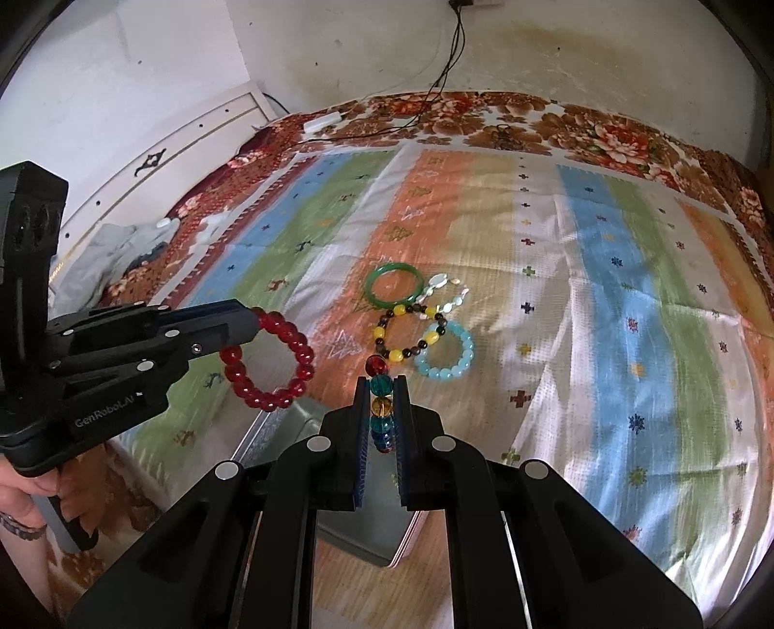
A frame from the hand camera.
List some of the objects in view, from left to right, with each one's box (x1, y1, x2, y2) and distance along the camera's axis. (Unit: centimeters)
- gray rectangular tray: [233, 397, 424, 567], 19.2 cm
- white power strip: [304, 111, 342, 134], 88.5 cm
- light blue bead bracelet: [414, 321, 474, 381], 29.0 cm

